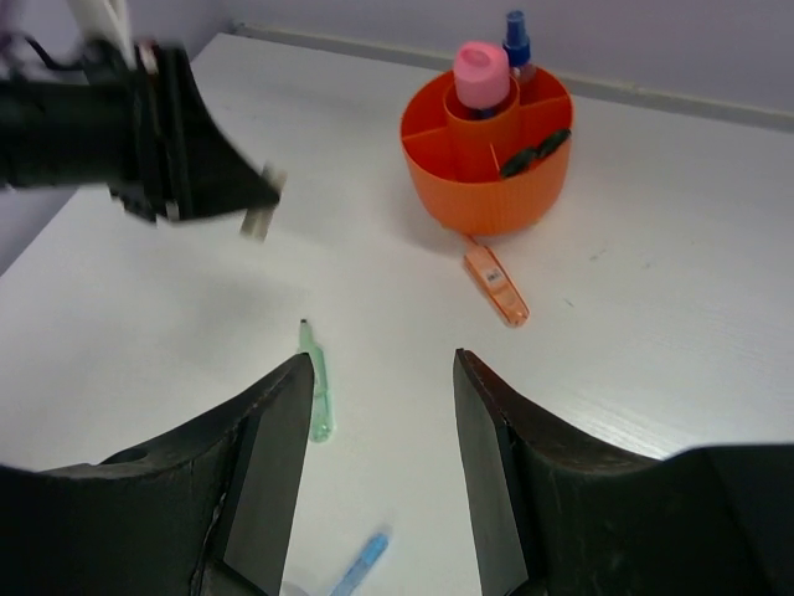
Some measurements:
Looking at the picture, what's the actual width of the pink-capped glue bottle at pixel (480, 67)? Roughly is fine.
Answer:
~41 millimetres
From this vantage point, how far off is the pink-capped glue bottle at pixel (480, 67)? Roughly is fine.
Answer:
~364 millimetres
Say which is nearer to the lens: the blue pen at pixel (376, 545) or the orange tub at pixel (455, 152).
Answer:
The blue pen
